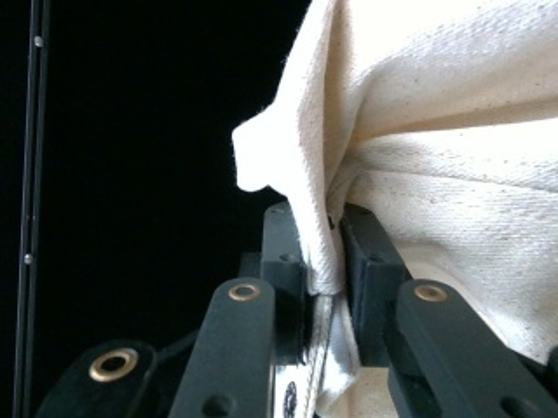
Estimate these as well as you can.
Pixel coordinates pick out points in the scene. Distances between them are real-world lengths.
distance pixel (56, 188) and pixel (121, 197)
0.157 m
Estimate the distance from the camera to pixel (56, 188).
0.973 m
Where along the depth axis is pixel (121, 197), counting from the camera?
1.056 m
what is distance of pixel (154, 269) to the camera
1.135 m
